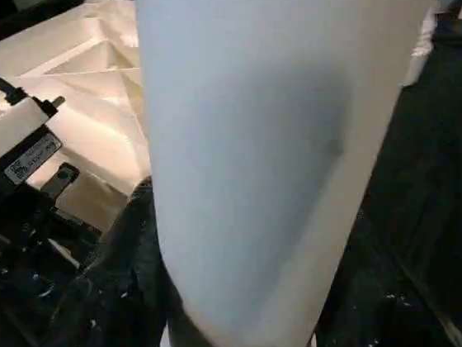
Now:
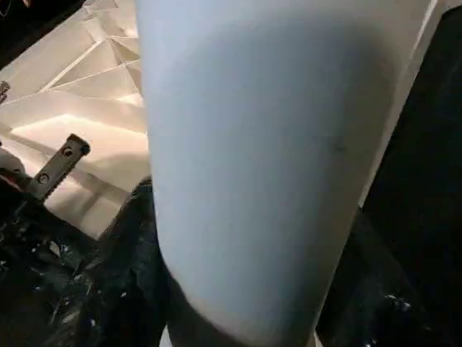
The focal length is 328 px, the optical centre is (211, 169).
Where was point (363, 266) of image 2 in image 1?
on the gripper
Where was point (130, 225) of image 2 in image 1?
on the gripper
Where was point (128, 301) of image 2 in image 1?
on the gripper
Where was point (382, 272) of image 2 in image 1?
on the gripper
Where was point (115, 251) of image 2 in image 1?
on the gripper
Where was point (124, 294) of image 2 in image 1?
on the gripper
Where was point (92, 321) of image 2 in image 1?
on the gripper
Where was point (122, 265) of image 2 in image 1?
on the gripper
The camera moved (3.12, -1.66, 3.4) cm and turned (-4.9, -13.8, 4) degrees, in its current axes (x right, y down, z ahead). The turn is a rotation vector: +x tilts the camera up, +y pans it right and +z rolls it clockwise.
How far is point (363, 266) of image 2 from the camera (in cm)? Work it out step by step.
Match in image 1: it moves with the camera, so can't triangulate
Depth ~ 6.4 cm
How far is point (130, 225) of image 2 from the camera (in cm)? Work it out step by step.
Match in image 1: it moves with the camera, so can't triangulate
Depth ~ 7.0 cm
